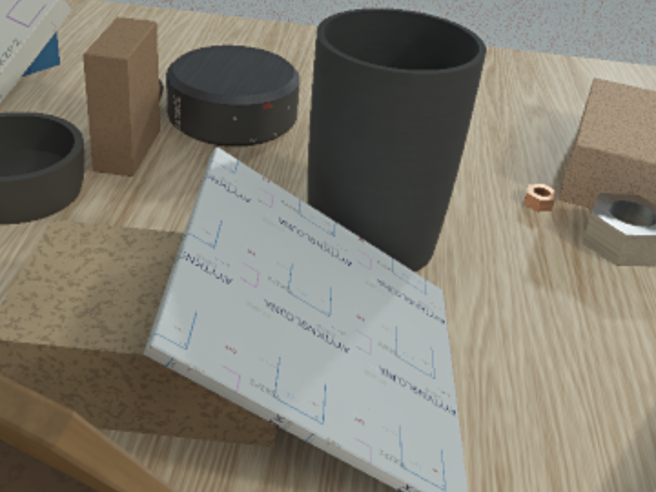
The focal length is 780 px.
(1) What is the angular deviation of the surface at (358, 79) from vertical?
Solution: approximately 0 degrees
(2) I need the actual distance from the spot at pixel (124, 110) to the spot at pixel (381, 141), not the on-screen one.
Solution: approximately 6 inches
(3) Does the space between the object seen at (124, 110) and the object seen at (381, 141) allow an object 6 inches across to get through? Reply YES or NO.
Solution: NO
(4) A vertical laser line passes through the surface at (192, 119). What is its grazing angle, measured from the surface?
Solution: approximately 0 degrees
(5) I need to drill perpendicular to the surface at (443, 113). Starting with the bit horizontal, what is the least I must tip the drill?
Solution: approximately 1 degree
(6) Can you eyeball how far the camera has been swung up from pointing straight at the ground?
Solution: approximately 54 degrees
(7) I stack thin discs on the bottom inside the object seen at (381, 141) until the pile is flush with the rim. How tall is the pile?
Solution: approximately 4 inches
